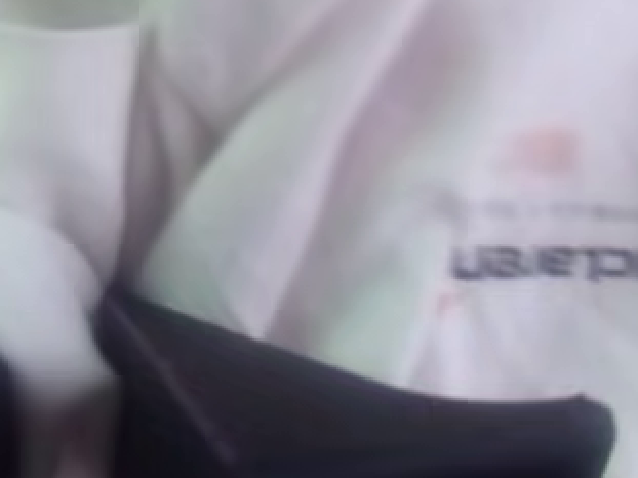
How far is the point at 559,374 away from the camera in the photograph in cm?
15.4

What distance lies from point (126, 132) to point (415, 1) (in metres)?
0.059

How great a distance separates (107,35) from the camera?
0.109 m

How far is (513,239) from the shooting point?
0.478 feet

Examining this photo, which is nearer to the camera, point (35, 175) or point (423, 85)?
point (35, 175)

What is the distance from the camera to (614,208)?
157 mm

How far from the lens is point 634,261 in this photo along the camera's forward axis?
160mm

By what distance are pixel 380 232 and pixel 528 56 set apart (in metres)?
0.049

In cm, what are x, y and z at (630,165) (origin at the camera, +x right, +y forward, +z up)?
(7.7, 15.8, 1.4)

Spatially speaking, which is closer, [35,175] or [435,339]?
[35,175]

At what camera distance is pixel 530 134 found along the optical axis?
0.145 metres

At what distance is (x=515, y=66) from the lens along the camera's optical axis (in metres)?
0.140

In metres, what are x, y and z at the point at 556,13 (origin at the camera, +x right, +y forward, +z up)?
(0.055, 0.144, 0.045)

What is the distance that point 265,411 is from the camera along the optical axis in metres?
0.058

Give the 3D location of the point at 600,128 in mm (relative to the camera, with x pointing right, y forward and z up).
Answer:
(67, 154, 22)

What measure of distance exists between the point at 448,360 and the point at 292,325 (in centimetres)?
3.6

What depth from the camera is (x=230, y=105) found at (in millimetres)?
118

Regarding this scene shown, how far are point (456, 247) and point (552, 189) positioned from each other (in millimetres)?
29

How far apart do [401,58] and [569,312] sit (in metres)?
0.070

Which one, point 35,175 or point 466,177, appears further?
point 466,177
